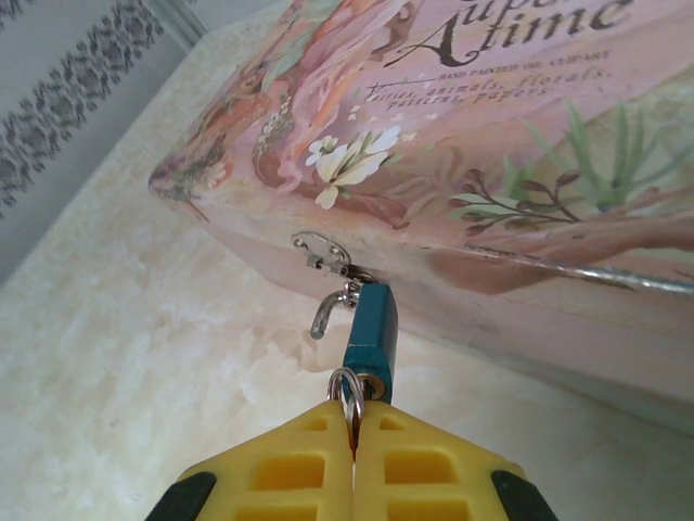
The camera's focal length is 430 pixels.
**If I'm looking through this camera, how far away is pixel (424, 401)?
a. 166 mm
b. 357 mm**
a

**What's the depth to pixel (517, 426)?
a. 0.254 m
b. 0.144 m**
b

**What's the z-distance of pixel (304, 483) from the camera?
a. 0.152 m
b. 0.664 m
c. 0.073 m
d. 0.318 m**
c

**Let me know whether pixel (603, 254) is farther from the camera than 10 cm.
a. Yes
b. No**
b

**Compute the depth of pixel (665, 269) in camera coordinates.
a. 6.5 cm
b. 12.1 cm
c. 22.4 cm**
a

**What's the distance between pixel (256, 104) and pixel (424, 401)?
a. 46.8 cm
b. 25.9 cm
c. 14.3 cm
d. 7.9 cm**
c

